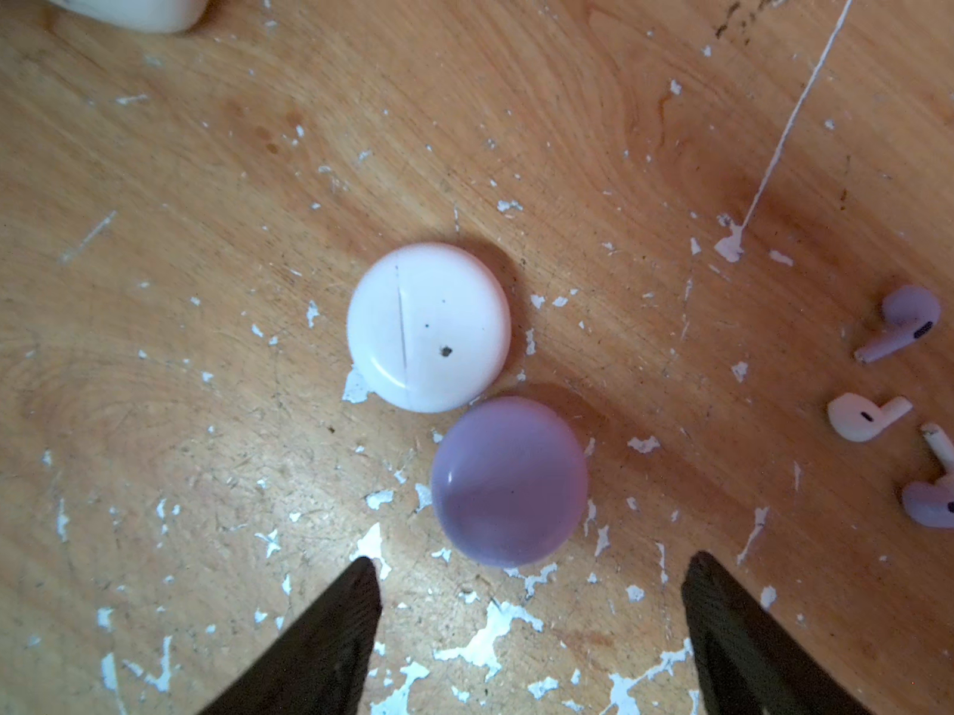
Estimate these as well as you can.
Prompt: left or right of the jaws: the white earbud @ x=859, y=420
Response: right

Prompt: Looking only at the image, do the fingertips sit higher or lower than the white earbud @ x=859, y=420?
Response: lower

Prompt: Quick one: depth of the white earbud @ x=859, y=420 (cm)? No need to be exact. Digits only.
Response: 14

